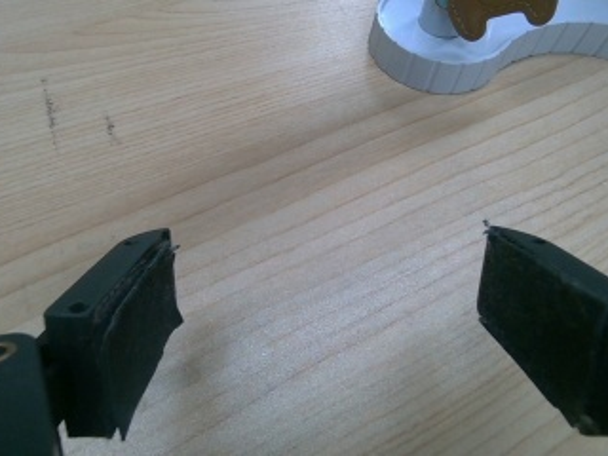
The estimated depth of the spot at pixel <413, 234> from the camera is 14.4 cm.
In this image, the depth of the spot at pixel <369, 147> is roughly 16.2 cm.
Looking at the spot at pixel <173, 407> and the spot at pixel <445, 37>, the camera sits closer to the spot at pixel <173, 407>.
